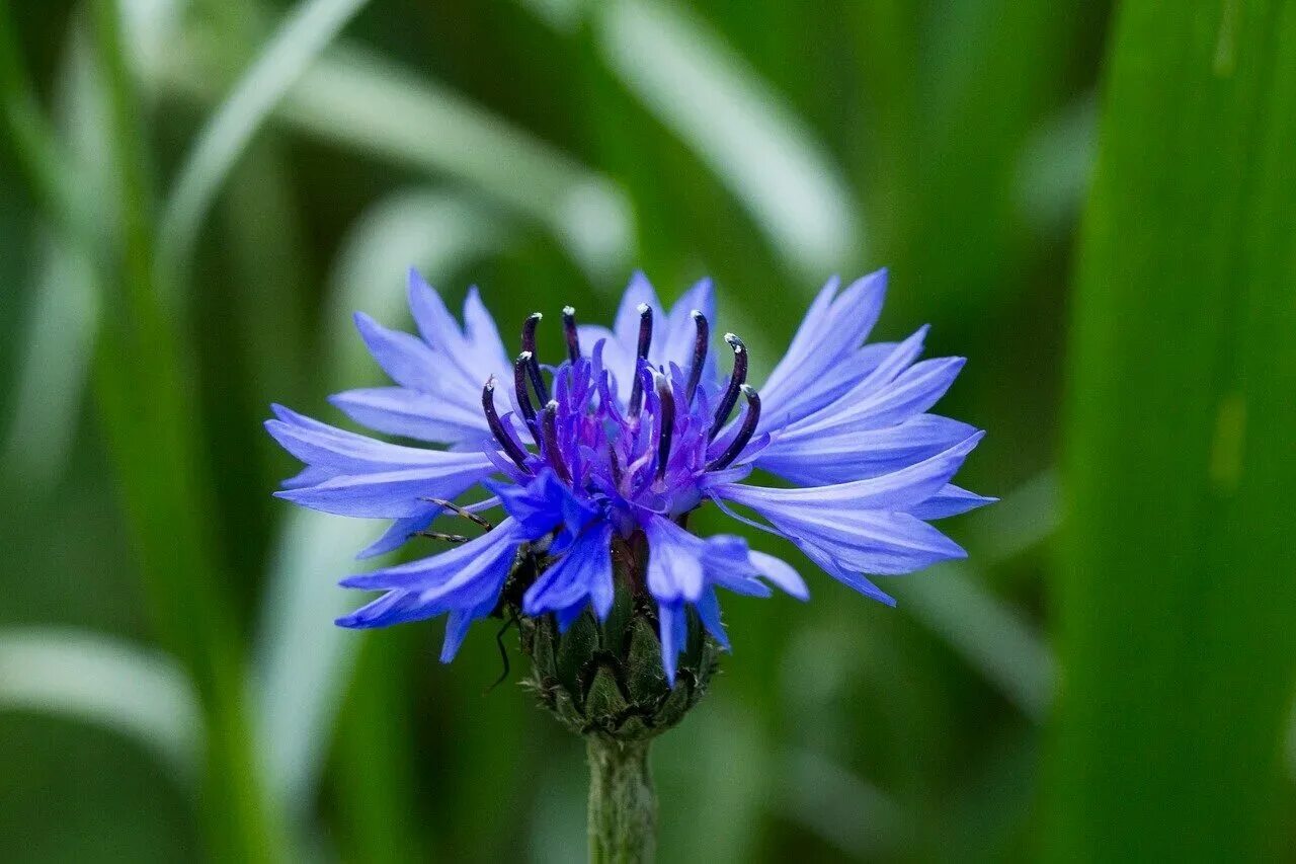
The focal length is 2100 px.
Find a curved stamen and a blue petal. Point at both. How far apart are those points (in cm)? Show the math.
Curved stamen: at (640, 357), depth: about 13.5 cm
Blue petal: at (865, 489), depth: about 12.3 cm
Difference across the image: about 1.5 cm
Depth difference = 13.5 - 12.3 = 1.2 cm
Straight-line distance = sqrt(difference across the image^2 + depth difference^2) = sqrt(1.5^2 + 1.2^2) = 1.9 cm
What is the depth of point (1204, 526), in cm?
15.5
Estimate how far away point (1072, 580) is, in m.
0.16
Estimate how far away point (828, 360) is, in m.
0.13
